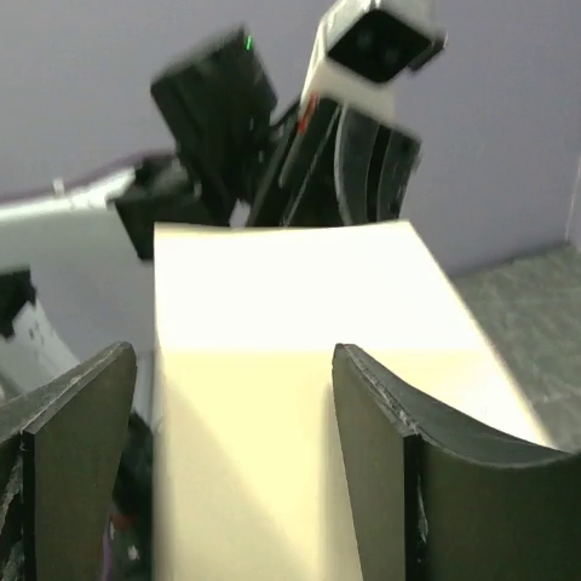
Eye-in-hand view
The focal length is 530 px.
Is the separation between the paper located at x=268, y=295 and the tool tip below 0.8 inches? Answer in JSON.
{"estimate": false}
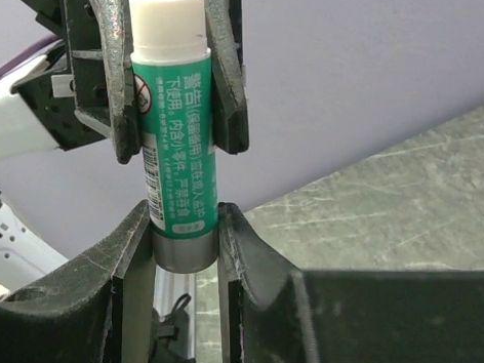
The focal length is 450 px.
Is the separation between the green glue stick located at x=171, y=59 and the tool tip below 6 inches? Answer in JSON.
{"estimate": true}
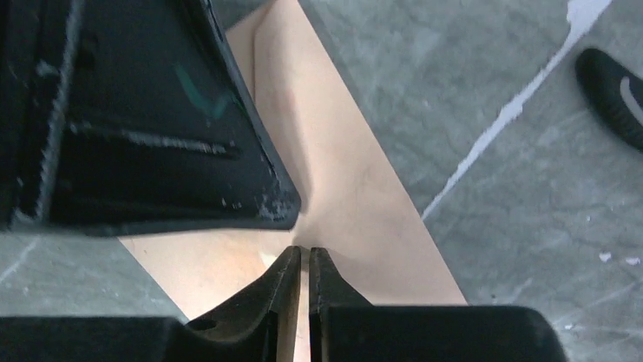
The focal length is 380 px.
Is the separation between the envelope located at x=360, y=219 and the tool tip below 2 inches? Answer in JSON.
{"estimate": true}
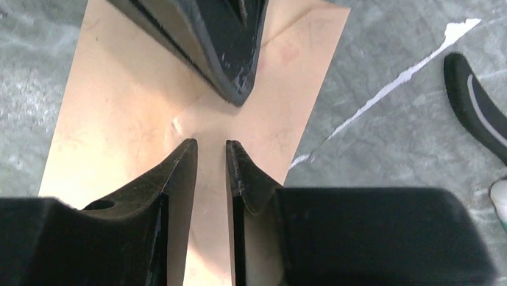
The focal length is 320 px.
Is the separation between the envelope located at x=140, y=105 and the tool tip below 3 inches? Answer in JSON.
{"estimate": true}
